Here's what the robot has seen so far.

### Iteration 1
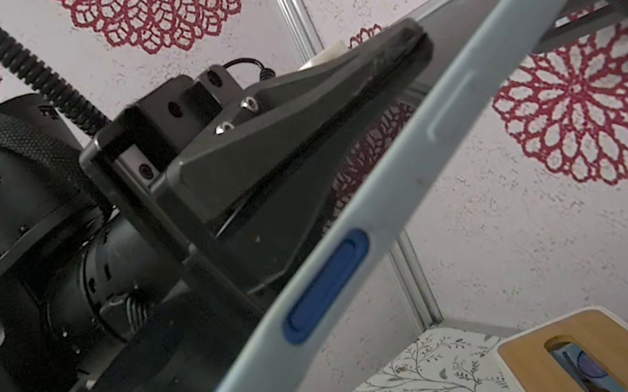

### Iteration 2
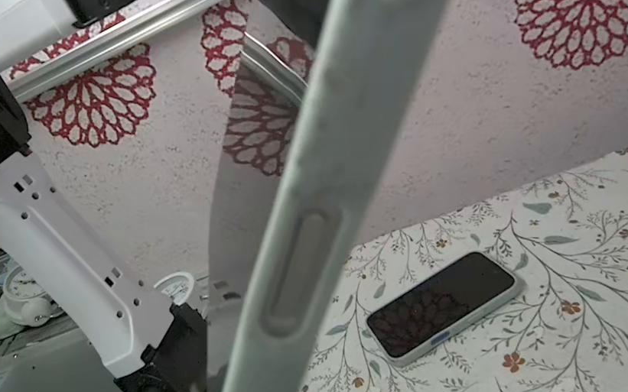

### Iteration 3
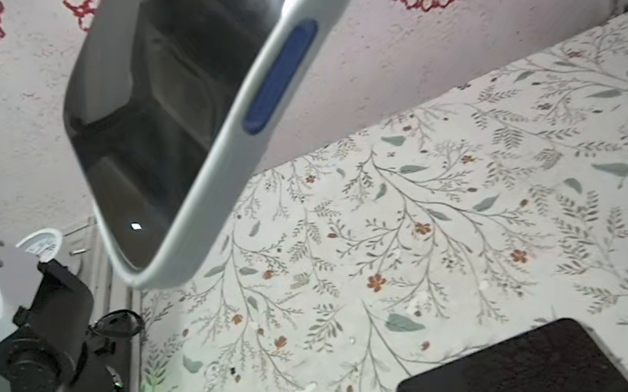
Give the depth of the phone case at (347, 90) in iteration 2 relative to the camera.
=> Close to 5.1 cm.
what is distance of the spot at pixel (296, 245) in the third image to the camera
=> It's about 58.1 cm away.
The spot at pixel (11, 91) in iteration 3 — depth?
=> I'd estimate 60.9 cm.
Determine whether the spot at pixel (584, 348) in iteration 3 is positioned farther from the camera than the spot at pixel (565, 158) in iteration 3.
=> Nope
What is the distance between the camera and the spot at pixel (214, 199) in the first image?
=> Estimated at 15.0 cm.
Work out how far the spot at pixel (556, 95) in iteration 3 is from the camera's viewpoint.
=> About 64.1 cm.
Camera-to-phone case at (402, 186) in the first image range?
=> 9.0 cm.
